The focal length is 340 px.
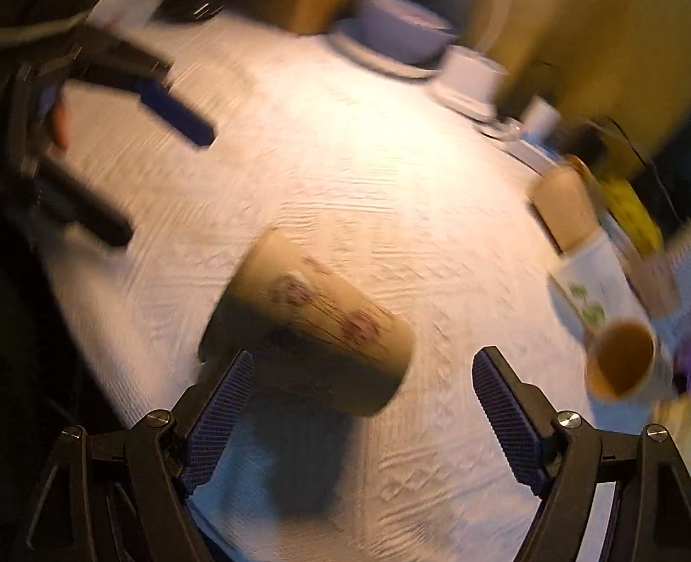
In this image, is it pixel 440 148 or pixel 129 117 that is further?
pixel 440 148

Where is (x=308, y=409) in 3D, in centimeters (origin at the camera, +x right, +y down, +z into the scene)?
(-2.0, 6.9, 17.1)

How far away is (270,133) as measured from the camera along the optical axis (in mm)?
274

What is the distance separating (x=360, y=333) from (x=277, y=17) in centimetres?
47.9

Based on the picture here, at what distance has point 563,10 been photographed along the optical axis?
10.82 inches

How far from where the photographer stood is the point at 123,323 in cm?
16.0

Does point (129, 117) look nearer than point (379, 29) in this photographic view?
Yes

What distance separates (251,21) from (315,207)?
0.39 metres

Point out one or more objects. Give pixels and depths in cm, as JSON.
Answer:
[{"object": "cup", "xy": [312, 328], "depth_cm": 13.0}]

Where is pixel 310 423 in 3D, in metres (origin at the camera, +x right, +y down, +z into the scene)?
(-0.019, 0.075, 0.167)

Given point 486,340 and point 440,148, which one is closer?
point 486,340

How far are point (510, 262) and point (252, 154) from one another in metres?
0.24

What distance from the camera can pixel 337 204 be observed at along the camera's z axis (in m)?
0.25

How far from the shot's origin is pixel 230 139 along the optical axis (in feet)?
0.84

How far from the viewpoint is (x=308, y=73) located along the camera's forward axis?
1.144 ft

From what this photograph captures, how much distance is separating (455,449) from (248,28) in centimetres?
54.9

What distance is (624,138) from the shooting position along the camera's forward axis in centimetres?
32.4

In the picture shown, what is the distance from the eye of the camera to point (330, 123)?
308 mm
